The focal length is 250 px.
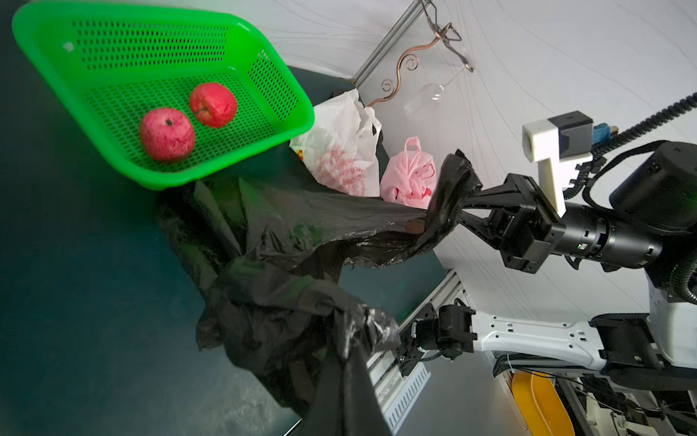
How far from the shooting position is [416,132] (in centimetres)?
82.5

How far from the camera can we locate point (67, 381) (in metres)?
0.260

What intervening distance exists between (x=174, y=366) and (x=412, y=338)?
458 mm

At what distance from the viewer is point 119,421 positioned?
10.80 inches

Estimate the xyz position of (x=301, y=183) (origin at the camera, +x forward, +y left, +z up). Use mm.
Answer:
(560, 109, 75)

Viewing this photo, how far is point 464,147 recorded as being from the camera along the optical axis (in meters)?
0.741

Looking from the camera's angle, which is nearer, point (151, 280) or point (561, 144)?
point (561, 144)

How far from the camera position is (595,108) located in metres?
0.550

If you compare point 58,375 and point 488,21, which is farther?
point 488,21

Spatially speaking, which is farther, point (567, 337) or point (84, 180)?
point (567, 337)

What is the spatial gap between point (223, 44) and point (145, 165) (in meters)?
0.282

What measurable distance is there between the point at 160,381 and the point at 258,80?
0.532m

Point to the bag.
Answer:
[276,264]

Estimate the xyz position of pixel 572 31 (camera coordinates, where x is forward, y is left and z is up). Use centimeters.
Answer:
(54.5, -49.9, 38.8)

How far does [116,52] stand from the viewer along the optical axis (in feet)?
1.183

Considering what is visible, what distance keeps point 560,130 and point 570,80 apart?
0.513 metres

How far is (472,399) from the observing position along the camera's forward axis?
660mm

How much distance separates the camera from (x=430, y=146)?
0.807m
